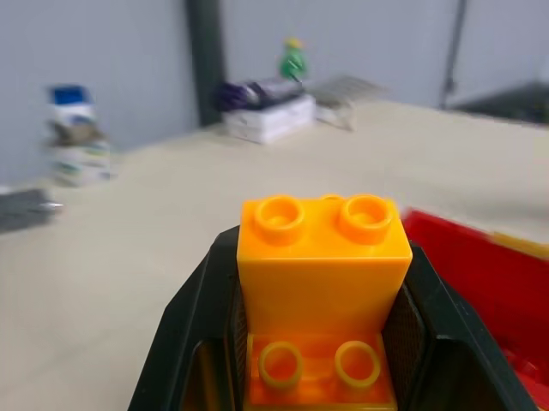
[INFO] the spot at pixel (322, 300) z distance from camera: 7.1 cm.
[INFO] camera range to the block at (322, 265): 6.5 cm.
[INFO] the spot at pixel (425, 291) z distance from camera: 6.6 cm.
[INFO] viewer distance to the spot at pixel (244, 127): 63.8 cm.
[INFO] nearer the camera, the spot at pixel (288, 112) or the spot at pixel (260, 389): The spot at pixel (260, 389).
[INFO] the spot at pixel (347, 316) z distance from camera: 7.4 cm.
